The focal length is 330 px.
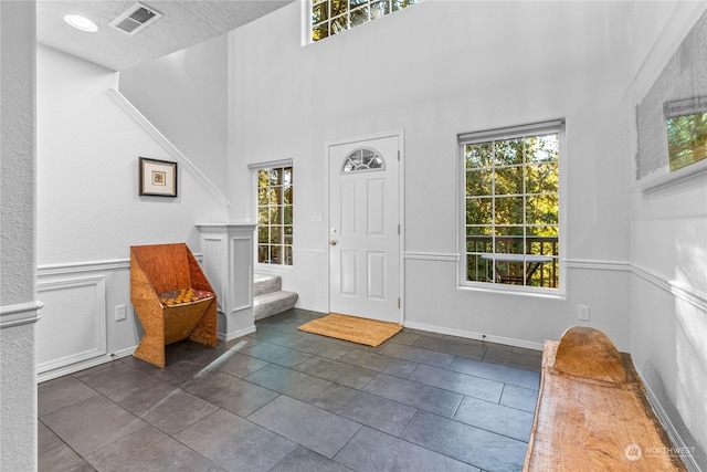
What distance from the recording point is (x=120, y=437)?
5.74 ft

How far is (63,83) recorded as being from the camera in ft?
8.25

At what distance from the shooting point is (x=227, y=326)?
3201mm

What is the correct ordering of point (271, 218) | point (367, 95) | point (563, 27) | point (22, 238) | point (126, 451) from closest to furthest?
point (22, 238) → point (126, 451) → point (563, 27) → point (367, 95) → point (271, 218)

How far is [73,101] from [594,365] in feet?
12.6

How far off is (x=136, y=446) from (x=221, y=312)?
1601mm

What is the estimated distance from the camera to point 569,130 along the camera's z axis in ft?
9.32

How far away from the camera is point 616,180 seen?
2.68 m

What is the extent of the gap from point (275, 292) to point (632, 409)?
3.80 meters

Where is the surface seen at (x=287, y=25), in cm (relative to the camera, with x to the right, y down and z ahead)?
(-87, -277, 440)

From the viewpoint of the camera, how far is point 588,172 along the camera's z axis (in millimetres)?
2789

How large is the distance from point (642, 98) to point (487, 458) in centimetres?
213

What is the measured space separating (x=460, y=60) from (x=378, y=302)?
8.72 ft

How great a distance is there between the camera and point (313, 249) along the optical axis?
4270 millimetres

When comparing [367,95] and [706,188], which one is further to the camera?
[367,95]

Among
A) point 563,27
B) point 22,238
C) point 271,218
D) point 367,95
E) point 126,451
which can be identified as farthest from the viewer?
point 271,218

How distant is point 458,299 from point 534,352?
77cm

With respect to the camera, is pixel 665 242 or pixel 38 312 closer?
pixel 38 312

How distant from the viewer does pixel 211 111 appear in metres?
4.82

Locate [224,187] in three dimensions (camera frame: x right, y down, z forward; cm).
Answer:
(-195, -74, 505)

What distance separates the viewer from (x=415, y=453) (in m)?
1.63

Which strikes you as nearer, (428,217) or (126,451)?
(126,451)

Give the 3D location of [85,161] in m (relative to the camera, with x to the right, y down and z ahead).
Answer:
(-2.11, -0.58, 2.62)
